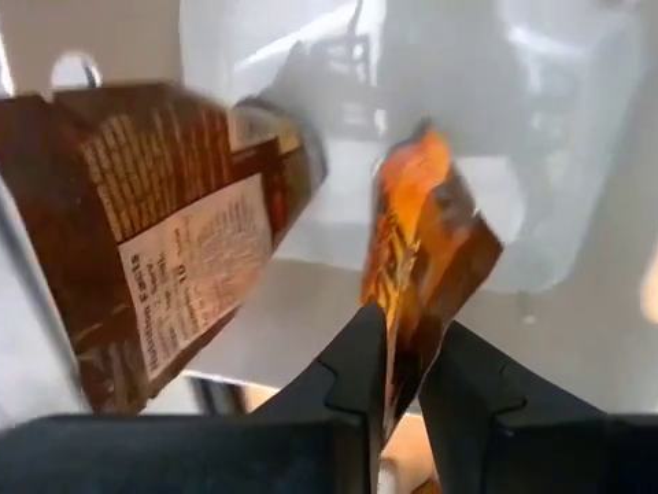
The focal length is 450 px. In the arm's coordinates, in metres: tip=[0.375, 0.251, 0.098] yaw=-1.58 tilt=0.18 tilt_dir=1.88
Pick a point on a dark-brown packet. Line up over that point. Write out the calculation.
Dark-brown packet: at (150, 233)
Going straight down, the gripper lands at: (418, 211)
Gap right in the picture ≈ -0.061 m
Gap up in the picture ≈ 0.022 m, ignoring height (the point only appears below the landing spot because of the viewpoint)
Picture right, in the arm's axes = (cos(yaw), sin(yaw)) = (cos(-1.58), sin(-1.58)) = (-0.009, -1.000)
Picture up, in the arm's axes = (-sin(yaw), cos(yaw)) = (1.000, -0.009)
Move = gap right × picture right + gap up × picture up = -0.061 × (-0.009, -1.000) + 0.022 × (1.000, -0.009) = (0.023, 0.061) m
Goal = tip + move = (0.375, 0.251) + (0.023, 0.061) = (0.398, 0.312) m
Distance to move = √(0.023² + 0.061²) = 0.065 m
Lined up before the move (within 0.02 m)? 0.065 ≥ 0.02, so no
